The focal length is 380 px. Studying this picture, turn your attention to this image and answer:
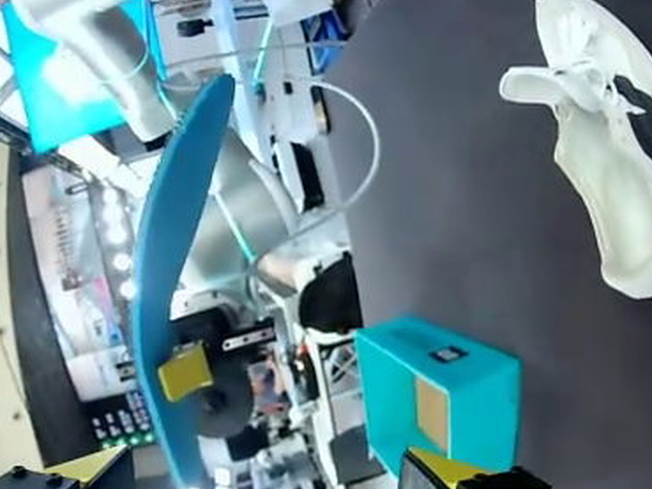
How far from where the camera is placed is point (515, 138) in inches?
16.97

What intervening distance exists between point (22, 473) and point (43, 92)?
170.5 cm

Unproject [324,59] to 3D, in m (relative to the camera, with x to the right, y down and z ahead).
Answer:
(0.030, -1.271, 2.336)

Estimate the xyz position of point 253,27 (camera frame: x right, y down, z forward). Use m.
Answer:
(-0.662, -2.376, 3.494)

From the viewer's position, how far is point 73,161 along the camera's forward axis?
4.933 metres

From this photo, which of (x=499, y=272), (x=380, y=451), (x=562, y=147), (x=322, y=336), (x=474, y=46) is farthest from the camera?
(x=322, y=336)

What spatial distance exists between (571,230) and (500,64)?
0.223m

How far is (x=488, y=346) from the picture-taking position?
555 mm

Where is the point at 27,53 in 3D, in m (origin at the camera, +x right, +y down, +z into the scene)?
(-1.182, -0.903, 1.059)

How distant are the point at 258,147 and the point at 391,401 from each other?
193.3 centimetres

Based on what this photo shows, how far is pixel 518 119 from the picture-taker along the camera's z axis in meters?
0.415

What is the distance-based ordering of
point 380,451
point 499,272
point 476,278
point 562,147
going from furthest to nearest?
point 380,451
point 476,278
point 499,272
point 562,147

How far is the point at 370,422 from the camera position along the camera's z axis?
0.795 metres

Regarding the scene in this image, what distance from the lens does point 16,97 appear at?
281.0 cm

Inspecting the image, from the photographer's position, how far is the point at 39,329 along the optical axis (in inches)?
176.91

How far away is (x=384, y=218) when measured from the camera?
0.859 metres

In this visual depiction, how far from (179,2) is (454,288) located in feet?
12.398

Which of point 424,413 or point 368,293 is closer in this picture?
point 424,413

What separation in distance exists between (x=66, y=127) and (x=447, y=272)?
4.974 feet

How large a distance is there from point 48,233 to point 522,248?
651.1 cm

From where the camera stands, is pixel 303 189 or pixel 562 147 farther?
pixel 303 189

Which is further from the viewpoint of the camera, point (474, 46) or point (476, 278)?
point (476, 278)

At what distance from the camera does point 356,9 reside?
2.005 meters
